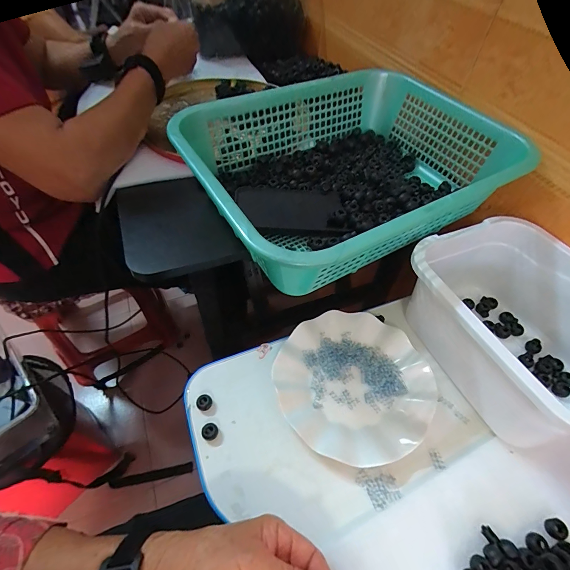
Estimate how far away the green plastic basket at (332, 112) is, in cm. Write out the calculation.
Edge pixels: (261, 270), (527, 137)
Real size: about 39.1 cm
Size in pixels = sqrt((527 - 261)^2 + (270 - 137)^2) = 297 px
Focal length: about 330 px
Depth = focal length * real size / size in pixels = 330 * 39.1 / 297 = 43.4 cm
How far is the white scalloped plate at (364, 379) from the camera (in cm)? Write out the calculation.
Edge pixels: (274, 388), (438, 388)
Real size: about 19.8 cm
Size in pixels = 438 - 274 = 164 px
Depth = focal length * real size / size in pixels = 330 * 19.8 / 164 = 39.8 cm
